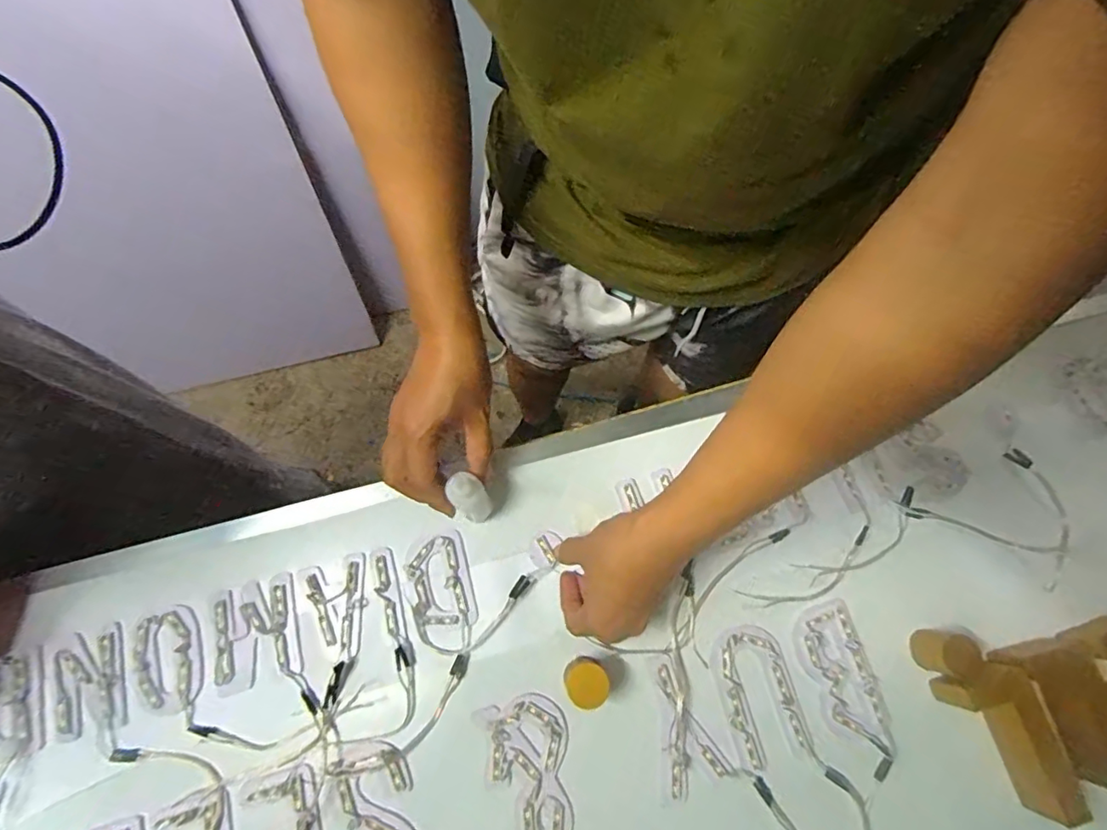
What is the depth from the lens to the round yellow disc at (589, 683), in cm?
44.9
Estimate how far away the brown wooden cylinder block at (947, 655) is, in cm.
47.8
